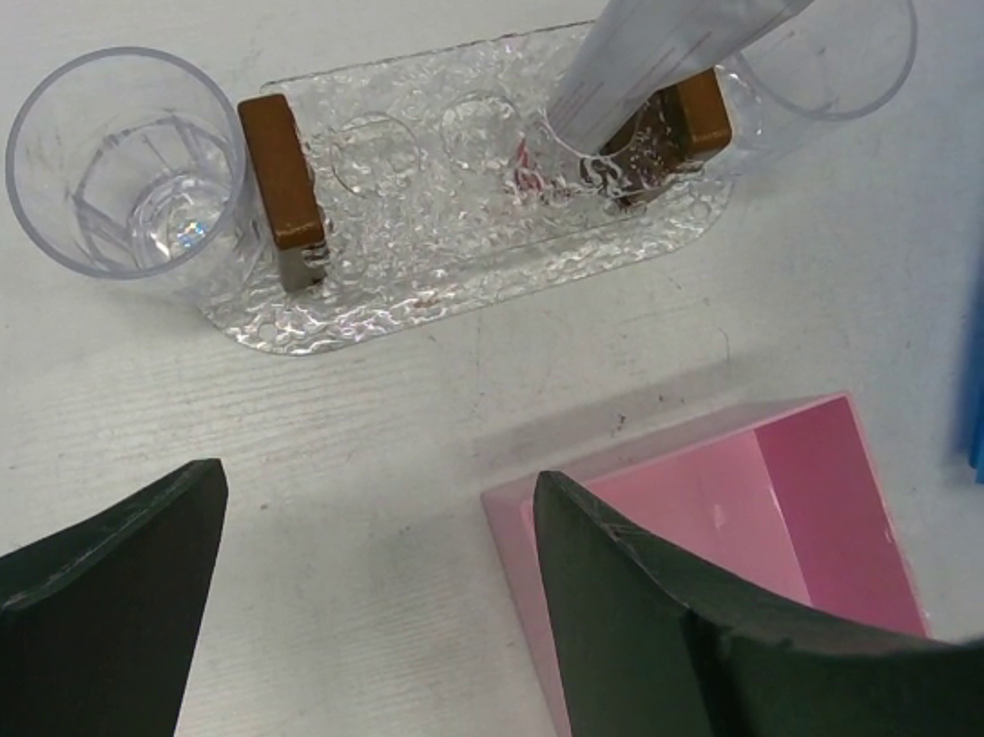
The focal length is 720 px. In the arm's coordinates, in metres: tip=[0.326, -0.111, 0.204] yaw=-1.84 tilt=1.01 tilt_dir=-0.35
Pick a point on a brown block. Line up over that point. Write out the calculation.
Brown block: at (698, 111)
Where the gripper would land: (343, 484)
Offset right in the image ~ 0.136 m
Offset up in the image ~ 0.150 m
Image right, in the arm's axes = (cos(yaw), sin(yaw)) = (cos(-1.84), sin(-1.84)) = (-0.266, -0.964)
Image up, in the arm's axes = (-sin(yaw), cos(yaw)) = (0.964, -0.266)
Move = offset right * image right + offset up * image up = 0.136 * (-0.266, -0.964) + 0.150 * (0.964, -0.266) = (0.108, -0.171) m
Target = tip + move = (0.326, -0.111) + (0.108, -0.171) = (0.434, -0.282) m
Distance to move = sqrt(0.108**2 + (-0.171)**2) = 0.202 m
Lined up to begin with (within 0.02 m)? 0.202 >= 0.02, so no
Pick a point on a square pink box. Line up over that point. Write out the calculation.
Square pink box: at (749, 522)
Where the gripper would land: (343, 484)
Offset right in the image ~ 0.203 m
Offset up in the image ~ -0.018 m
Image right, in the arm's axes = (cos(yaw), sin(yaw)) = (cos(-1.84), sin(-1.84)) = (-0.266, -0.964)
Image up, in the arm's axes = (-sin(yaw), cos(yaw)) = (0.964, -0.266)
Move = offset right * image right + offset up * image up = 0.203 * (-0.266, -0.964) + (-0.018) * (0.964, -0.266) = (-0.071, -0.191) m
Target = tip + move = (0.326, -0.111) + (-0.071, -0.191) = (0.255, -0.302) m
Distance to move = sqrt((-0.071)**2 + (-0.191)**2) = 0.204 m
Lined up to begin with (within 0.02 m)? 0.204 >= 0.02, so no
